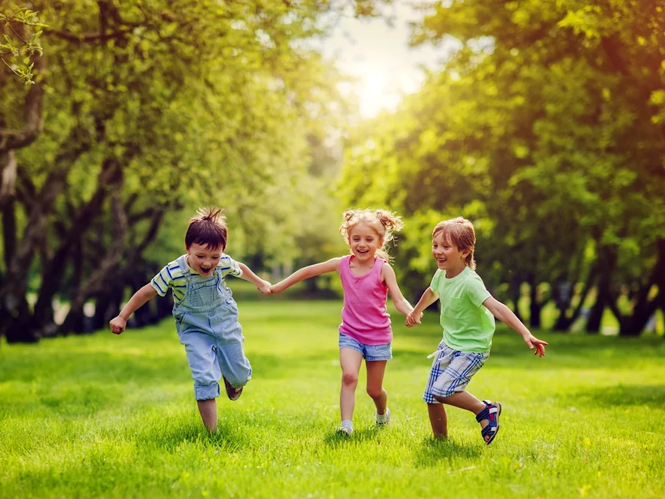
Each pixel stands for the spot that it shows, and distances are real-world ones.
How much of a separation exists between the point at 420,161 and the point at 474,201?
7.87 ft

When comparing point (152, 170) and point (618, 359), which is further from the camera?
point (618, 359)

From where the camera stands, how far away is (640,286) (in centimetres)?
2734

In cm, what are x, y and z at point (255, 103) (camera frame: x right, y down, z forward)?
(-165, -313, 1488)

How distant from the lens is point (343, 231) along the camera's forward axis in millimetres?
6611

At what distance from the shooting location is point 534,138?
18992mm

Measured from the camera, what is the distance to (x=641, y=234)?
1572 cm

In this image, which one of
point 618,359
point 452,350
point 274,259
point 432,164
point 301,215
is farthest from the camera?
point 301,215

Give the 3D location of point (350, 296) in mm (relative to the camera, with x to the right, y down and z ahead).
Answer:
(165, 435, 6417)

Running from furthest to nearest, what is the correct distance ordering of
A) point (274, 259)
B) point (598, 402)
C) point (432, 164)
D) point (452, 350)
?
point (274, 259) > point (432, 164) > point (598, 402) > point (452, 350)

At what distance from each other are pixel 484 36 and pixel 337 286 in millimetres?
35583

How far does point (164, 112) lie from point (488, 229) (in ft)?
46.0

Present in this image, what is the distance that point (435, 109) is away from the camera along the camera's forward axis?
20.3 metres

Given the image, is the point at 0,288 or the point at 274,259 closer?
the point at 0,288

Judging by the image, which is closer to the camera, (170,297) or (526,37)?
(526,37)

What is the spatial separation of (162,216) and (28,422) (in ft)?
62.9

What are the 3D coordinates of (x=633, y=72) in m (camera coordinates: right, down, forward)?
(6.39, -3.75, 14.85)

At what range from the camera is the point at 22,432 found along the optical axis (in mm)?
6274

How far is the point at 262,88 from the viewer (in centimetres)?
1495

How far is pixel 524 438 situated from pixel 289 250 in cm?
3096

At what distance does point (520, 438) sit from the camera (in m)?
6.21

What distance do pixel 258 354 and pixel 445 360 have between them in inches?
452

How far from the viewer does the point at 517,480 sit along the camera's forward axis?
470cm
